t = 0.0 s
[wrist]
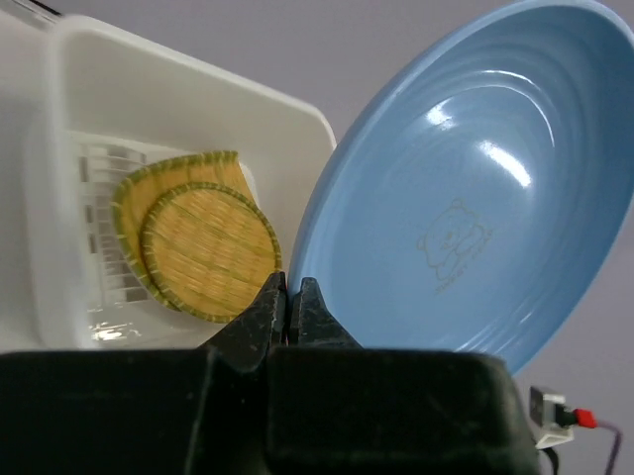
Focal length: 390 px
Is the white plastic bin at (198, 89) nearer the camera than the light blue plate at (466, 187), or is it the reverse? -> The light blue plate is the nearer one.
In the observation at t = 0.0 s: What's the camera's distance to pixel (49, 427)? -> Maybe 3.1 centimetres.
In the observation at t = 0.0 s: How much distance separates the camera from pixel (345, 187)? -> 14.3 centimetres.
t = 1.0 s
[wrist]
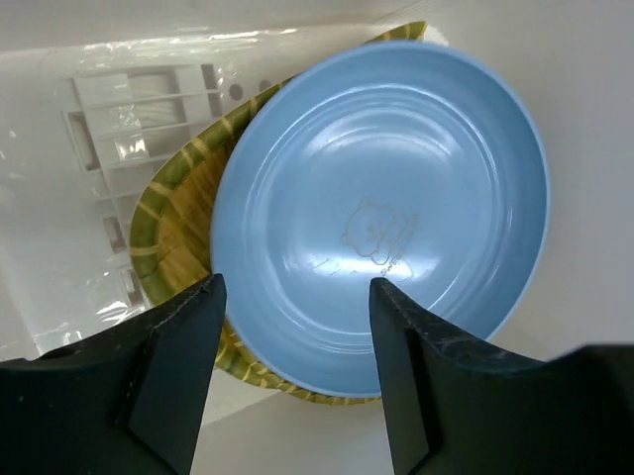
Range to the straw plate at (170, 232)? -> I'd say 18.6 centimetres.
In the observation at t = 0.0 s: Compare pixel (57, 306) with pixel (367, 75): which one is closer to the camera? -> Should be pixel (57, 306).
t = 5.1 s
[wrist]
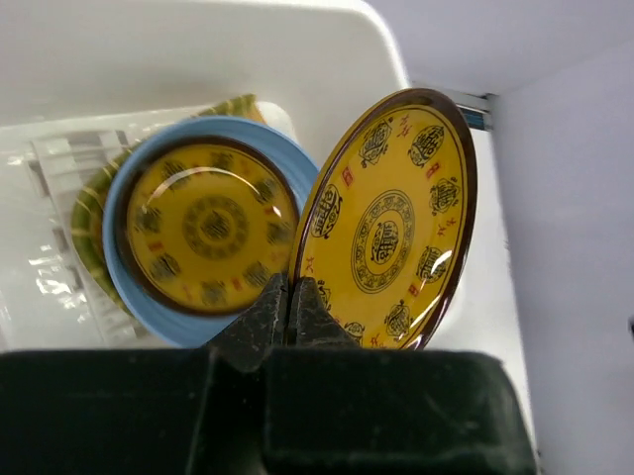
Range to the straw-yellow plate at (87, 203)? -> About 27.5 centimetres.
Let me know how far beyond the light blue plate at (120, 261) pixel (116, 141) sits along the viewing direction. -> My estimate is 5.0 centimetres.
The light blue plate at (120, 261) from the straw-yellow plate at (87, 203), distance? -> About 4.7 centimetres, straight-line.
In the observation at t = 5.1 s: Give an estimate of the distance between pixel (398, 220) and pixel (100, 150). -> Approximately 25.8 centimetres.
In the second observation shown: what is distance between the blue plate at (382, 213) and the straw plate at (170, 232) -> About 11.1 centimetres.
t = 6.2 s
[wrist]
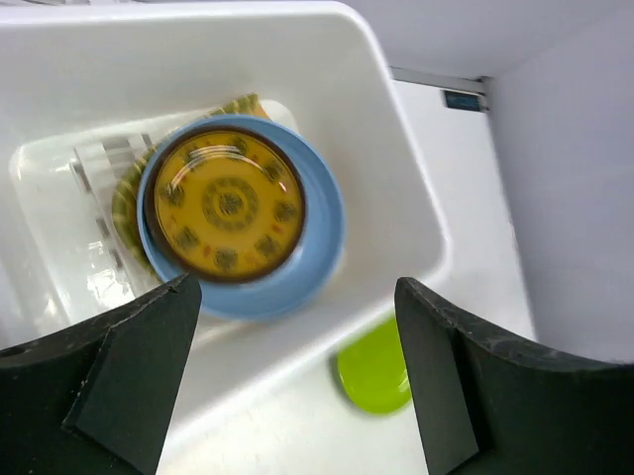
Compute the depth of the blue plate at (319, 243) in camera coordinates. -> It's 40.5 centimetres away.
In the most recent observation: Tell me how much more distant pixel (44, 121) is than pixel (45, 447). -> 25.7 centimetres more distance.
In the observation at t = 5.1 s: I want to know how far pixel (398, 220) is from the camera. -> Approximately 20.6 centimetres.
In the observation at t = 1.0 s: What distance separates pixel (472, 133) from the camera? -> About 21.4 centimetres from the camera.
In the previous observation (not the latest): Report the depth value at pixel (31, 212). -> 29.1 centimetres from the camera.
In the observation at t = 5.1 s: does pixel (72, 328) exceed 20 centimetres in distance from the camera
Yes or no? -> Yes.
